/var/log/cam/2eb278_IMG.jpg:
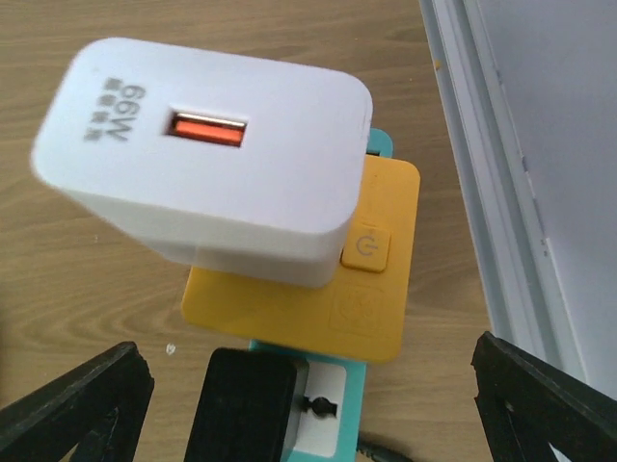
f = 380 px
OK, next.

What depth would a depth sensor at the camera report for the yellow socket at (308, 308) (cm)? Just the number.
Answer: 9.7
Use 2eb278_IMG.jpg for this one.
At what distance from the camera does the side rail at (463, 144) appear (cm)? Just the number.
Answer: 21.6
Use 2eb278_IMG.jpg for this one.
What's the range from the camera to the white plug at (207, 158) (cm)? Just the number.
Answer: 5.6
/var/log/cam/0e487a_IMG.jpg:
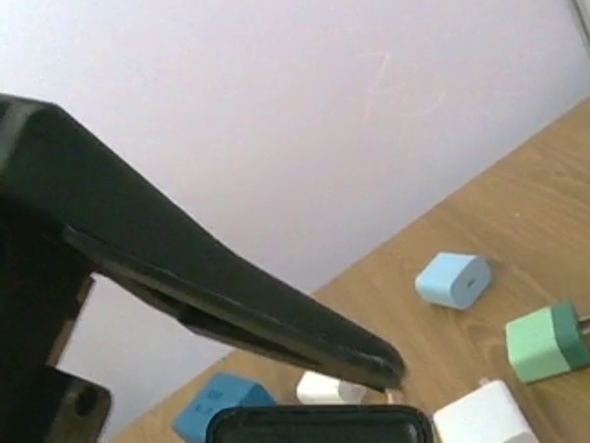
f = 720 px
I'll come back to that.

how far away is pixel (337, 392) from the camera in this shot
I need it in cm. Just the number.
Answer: 51.0
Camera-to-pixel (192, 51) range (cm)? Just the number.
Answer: 67.2
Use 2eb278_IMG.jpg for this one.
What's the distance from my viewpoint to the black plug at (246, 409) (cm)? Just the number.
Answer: 10.4
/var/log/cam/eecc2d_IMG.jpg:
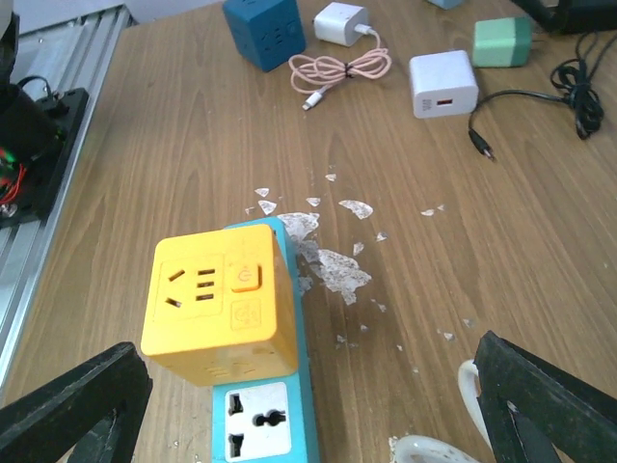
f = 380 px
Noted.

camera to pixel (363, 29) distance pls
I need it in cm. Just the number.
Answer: 39.6
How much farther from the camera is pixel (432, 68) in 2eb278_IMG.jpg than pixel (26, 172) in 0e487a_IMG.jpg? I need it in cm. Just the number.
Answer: 10.7
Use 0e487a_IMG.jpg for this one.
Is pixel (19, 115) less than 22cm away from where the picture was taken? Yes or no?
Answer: Yes
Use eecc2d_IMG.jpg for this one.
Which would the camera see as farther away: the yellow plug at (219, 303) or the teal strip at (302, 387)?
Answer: teal strip
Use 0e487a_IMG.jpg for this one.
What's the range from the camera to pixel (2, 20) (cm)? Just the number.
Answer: 63.1
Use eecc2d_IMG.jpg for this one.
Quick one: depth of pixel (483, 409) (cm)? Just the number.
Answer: 9.2
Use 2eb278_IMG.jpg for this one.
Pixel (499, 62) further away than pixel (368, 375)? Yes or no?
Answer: Yes
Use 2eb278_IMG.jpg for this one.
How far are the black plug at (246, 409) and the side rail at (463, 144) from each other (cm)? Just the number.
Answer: 18.4
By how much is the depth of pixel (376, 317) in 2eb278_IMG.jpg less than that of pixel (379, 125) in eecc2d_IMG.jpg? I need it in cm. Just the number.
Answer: 23.8
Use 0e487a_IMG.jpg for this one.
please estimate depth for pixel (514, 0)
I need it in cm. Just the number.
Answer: 72.3
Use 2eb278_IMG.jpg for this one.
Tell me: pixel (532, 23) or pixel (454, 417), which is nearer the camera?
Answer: pixel (454, 417)
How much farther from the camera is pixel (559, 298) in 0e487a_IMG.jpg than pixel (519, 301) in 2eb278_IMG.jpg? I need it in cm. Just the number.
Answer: 30.4
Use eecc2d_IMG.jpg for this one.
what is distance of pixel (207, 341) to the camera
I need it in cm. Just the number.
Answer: 15.5
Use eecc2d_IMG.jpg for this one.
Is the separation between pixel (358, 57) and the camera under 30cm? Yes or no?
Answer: No
